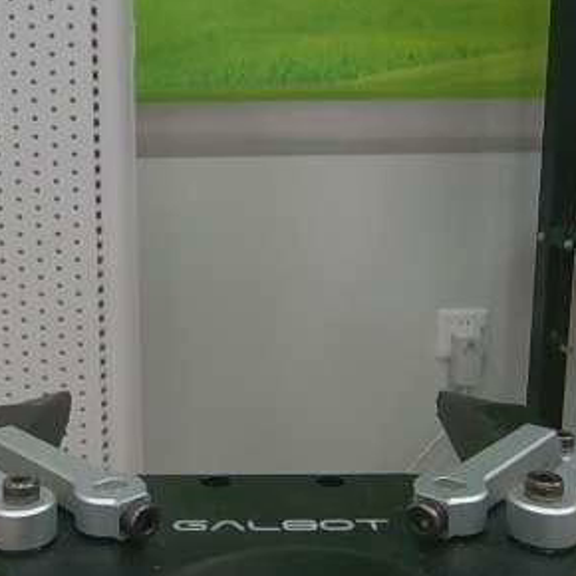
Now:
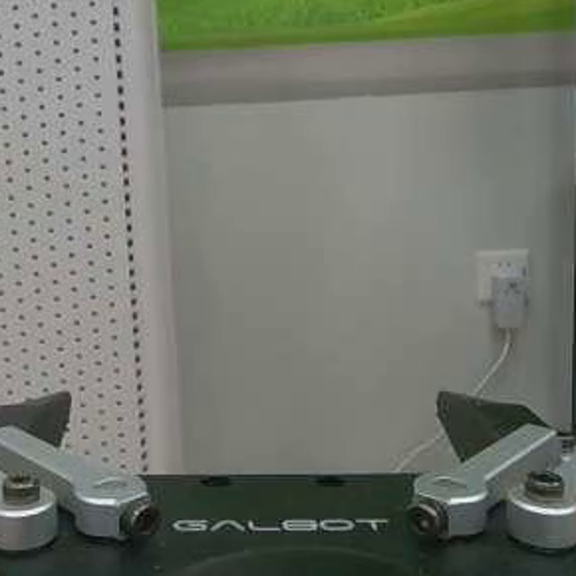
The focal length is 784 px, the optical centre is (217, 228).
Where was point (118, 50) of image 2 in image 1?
[96, 145]
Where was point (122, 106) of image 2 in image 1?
[98, 199]
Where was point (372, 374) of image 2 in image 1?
[331, 424]
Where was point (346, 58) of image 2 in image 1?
[319, 117]
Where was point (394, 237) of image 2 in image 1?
[358, 293]
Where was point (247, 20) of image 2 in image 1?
[222, 75]
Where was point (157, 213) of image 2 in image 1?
[129, 303]
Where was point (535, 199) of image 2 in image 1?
[496, 261]
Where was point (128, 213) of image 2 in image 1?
[100, 304]
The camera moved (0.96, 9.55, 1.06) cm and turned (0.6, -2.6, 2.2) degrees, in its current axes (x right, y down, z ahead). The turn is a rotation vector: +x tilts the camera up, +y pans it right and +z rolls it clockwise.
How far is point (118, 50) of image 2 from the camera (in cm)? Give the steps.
Same point in image 1: (96, 145)
Lens distortion: small
Corrected for the turn = (96, 145) rotated by (-0.6, 2.6, -2.2) degrees = (129, 158)
Shift in y = 158 - 50 = 108 px
Pixels from centre = 158 - 228 = -70 px
Depth = (focal length * move down - pixels from centre * move ahead) / shift = (784 * 9.55 - (-70) * 1.06) / 108 = (7487.2 - (-74.2)) / 108 = 7561.4 / 108 = 70.0 cm
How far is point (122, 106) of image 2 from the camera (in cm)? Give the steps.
Same point in image 1: (98, 199)
Lens distortion: small
Corrected for the turn = (98, 199) rotated by (-0.6, 2.6, -2.2) degrees = (133, 211)
Shift in y = 211 - 106 = 105 px
Pixels from centre = 211 - 228 = -17 px
Depth = (focal length * move down - pixels from centre * move ahead) / shift = (784 * 9.55 - (-17) * 1.06) / 105 = (7487.2 - (-18.02)) / 105 = 7505.22 / 105 = 71.5 cm
